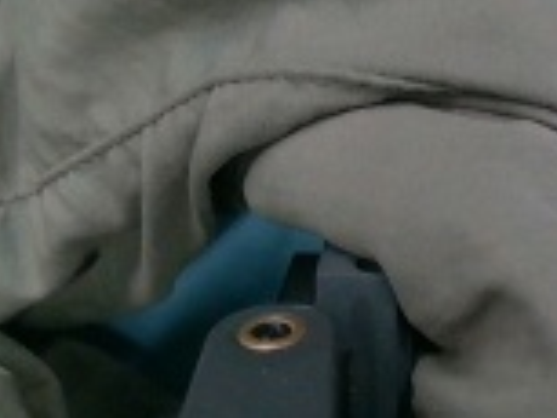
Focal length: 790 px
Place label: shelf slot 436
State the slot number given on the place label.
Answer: Slot 436
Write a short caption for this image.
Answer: Folded fabric close to a dark gripper
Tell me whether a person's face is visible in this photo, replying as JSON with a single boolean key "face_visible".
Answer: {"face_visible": false}
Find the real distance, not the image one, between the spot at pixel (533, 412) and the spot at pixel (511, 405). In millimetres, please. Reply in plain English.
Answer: approx 2 millimetres
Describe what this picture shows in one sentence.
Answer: A close-up of wrinkled grey-beige fabric with a visible seam, with something blue beneath it and a dark part with a brass-colored ring around a hole at the bottom.
